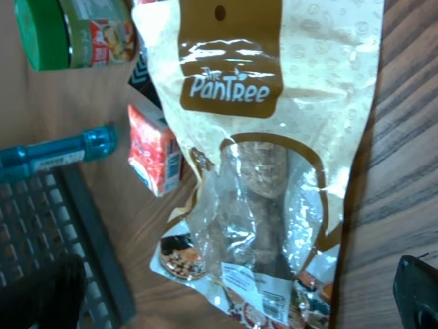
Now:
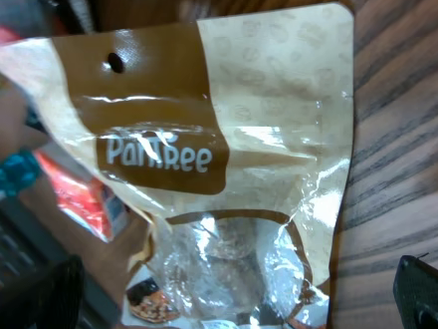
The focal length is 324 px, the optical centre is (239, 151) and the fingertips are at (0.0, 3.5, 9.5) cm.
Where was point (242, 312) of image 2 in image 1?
[260, 259]
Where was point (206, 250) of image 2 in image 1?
[245, 173]
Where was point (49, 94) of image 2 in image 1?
[163, 42]
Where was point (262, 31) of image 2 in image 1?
out of view
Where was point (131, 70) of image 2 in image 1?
[229, 18]
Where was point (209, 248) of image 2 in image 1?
[248, 172]
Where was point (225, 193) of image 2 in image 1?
[272, 119]
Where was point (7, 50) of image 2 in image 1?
[147, 7]
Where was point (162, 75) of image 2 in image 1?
[249, 21]
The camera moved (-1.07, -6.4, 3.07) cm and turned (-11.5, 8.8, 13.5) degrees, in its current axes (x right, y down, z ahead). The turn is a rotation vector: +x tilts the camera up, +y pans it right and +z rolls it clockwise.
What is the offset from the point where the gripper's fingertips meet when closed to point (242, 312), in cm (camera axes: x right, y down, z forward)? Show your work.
Same point in image 1: (260, 259)
Lens distortion: small
Without the rotation = (260, 259) rotated by (11.5, -8.8, -13.5) degrees = (227, 189)
Shift in y = 189 − 312 = -123 px
Pixels from centre = 189 − 151 = 38 px
Depth = (focal length × move down − pixels from centre × move ahead) ÷ shift = (324 × (-6.4) − 38 × 3.07) ÷ (-123) = (-2073.6 − 116.66) ÷ (-123) = -2190.26 ÷ (-123) = 17.8 cm
Right of the camera = (x − centre x) × depth ÷ focal length = (242 − 239) × 17.8 ÷ 324 = 0.2 cm
Down from the camera = (y − centre y) × depth ÷ focal length = (312 − 151) × 17.8 ÷ 324 = 8.8 cm
Offset = (right, down, depth) − fingertips = (0.2, 8.8, 17.8) − (0.0, 3.5, 9.5) = (0.2, 5.3, 8.3) cm
Would the fingertips close on that exact spot? no
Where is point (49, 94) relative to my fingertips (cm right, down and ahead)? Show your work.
Same point in image 1: (163, 42)
Lens distortion: small
Without the rotation = (163, 42) rotated by (11.5, -8.8, -13.5) degrees = (63, -14)
Shift in y = -14 − 94 = -108 px
Pixels from centre = -14 − 151 = -165 px
Depth = (focal length × move down − pixels from centre × move ahead) ÷ shift = (324 × (-6.4) − (-165) × 3.07) ÷ (-108) = (-2073.6 − (-506.55)) ÷ (-108) = -1567.05 ÷ (-108) = 14.5 cm
Right of the camera ≈ -8.7 cm
Down from the camera ≈ -2.6 cm
Offset = (right, down, depth) − fingertips = (-8.7, -2.6, 14.5) − (0.0, 3.5, 9.5) = (-8.7, -6.1, 5.0) cm
Would the fingertips close on that exact spot? no
